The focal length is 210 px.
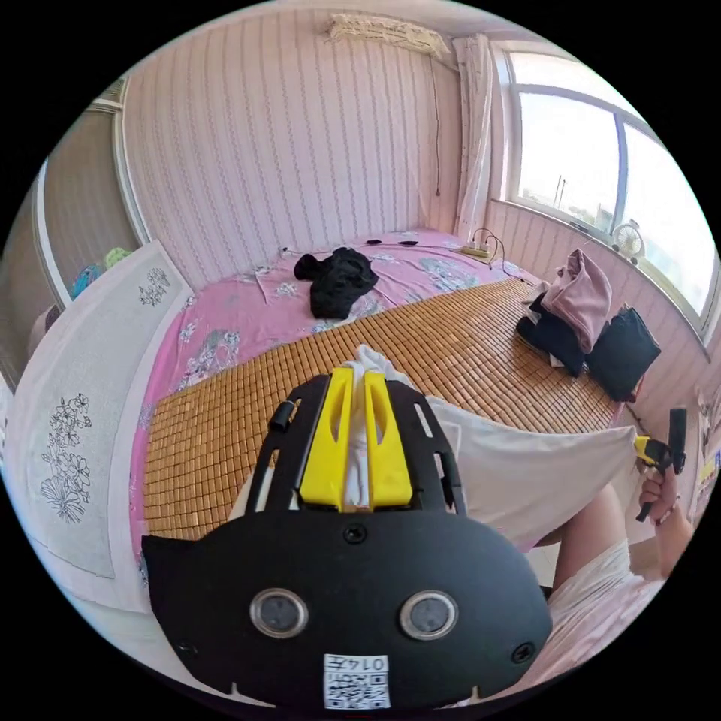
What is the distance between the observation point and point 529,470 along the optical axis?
1.464ft

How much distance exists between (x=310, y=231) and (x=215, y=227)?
874mm

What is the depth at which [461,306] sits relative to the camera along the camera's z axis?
38.95 inches

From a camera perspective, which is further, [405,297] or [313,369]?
[405,297]

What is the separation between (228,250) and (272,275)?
57.4 centimetres

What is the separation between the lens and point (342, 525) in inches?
1.93

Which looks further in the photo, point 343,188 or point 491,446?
point 343,188

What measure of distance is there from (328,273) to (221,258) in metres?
1.190

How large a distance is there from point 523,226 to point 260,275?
8.540 feet

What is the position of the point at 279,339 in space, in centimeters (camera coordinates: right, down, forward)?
(-37.7, -13.0, 91.3)

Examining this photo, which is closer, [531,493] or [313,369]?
[531,493]

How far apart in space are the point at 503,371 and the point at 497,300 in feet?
1.857

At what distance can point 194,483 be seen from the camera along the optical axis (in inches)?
19.09

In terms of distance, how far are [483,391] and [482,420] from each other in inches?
4.41

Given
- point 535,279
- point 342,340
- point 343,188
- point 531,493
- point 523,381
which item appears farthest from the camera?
point 343,188

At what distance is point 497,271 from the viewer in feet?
4.244

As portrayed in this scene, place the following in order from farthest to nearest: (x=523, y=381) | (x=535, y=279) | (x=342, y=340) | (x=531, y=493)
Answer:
(x=535, y=279)
(x=342, y=340)
(x=523, y=381)
(x=531, y=493)

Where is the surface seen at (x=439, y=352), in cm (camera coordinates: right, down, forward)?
(29.3, -6.1, 78.0)

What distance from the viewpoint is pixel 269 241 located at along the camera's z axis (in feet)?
5.302

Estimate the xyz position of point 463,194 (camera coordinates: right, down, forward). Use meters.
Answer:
(1.132, -1.959, 1.738)

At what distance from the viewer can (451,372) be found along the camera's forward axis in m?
0.711

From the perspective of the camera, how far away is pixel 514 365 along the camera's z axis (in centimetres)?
70.4

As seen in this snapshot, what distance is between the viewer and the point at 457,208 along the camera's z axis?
76.10 inches
